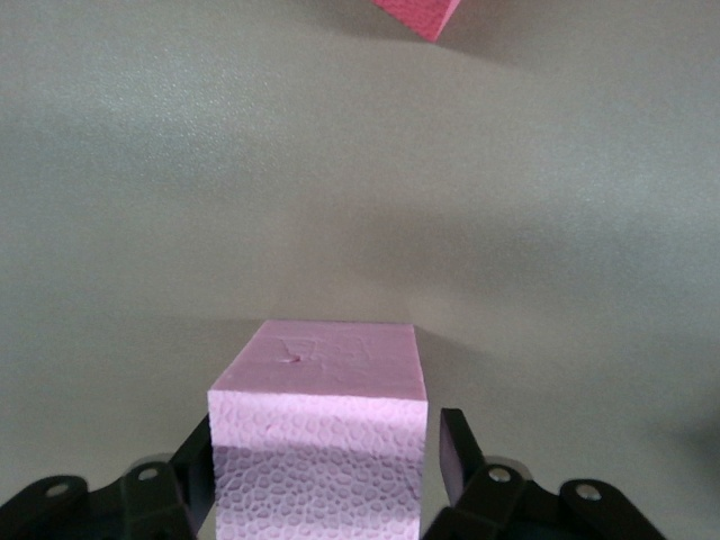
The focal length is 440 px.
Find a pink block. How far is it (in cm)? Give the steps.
Location: (318, 407)
Opposite edges: (212, 430), (424, 430)
Size in pixels = 424 - 212 = 212 px
Actual size ≈ 5.7 cm
Distance from the camera = focal length * actual size / size in pixels = 440 * 5.7 / 212 = 11.8 cm
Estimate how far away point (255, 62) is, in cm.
15.8
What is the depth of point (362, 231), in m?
0.170
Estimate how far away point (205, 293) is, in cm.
17.7
